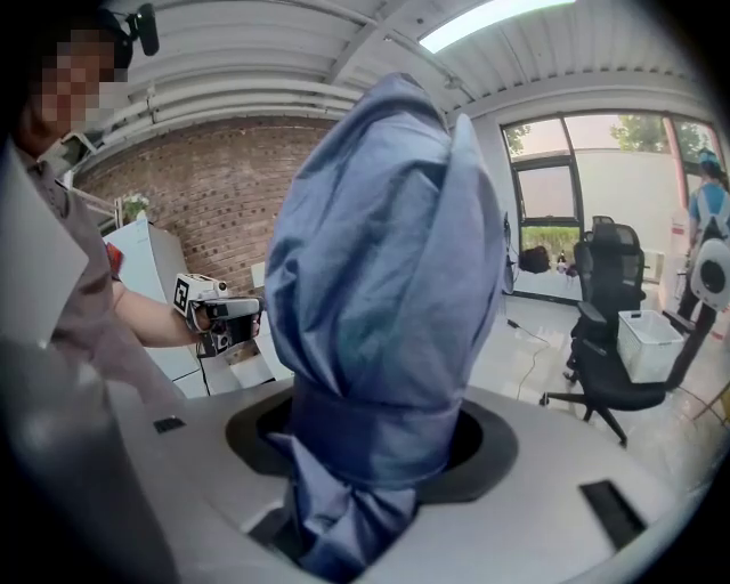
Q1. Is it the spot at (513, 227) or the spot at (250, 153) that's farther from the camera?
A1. The spot at (513, 227)

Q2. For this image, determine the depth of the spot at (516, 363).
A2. About 1.12 meters

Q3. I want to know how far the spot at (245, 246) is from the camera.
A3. About 1.24 meters

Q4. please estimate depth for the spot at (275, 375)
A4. About 1.02 meters

